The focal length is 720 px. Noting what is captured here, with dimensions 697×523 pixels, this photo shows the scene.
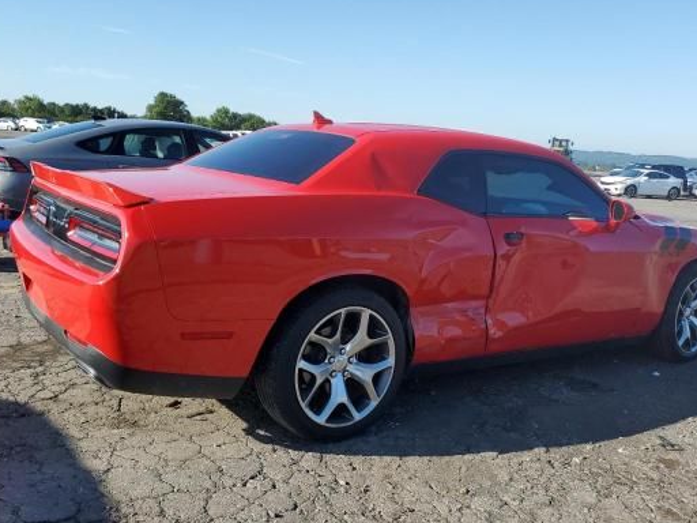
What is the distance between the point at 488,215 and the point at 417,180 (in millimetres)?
461

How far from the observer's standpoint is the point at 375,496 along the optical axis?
2.95 m

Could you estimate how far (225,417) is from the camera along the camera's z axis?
11.9ft

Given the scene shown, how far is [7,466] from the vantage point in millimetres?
2920

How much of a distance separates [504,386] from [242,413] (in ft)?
5.45

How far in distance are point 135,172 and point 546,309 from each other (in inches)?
94.2

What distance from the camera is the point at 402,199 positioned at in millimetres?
3580

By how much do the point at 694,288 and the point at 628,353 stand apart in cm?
67

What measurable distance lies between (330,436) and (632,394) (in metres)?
2.14

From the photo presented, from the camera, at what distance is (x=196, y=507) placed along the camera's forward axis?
9.03 ft

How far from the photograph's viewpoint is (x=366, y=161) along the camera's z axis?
12.0 feet

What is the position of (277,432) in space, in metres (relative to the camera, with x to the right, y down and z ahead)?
(-0.35, 0.84, 3.50)

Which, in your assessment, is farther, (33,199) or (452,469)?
(33,199)

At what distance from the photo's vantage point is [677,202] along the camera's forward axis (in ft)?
105

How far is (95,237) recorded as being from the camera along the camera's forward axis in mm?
3094

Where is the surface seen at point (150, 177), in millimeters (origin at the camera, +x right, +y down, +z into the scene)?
(-981, -414, 3575)

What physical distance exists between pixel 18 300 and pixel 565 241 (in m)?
4.07

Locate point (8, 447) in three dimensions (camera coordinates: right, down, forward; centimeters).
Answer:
(-147, 80, 309)

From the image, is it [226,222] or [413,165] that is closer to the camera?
[226,222]

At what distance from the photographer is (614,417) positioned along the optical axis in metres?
4.05

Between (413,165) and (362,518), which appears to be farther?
(413,165)
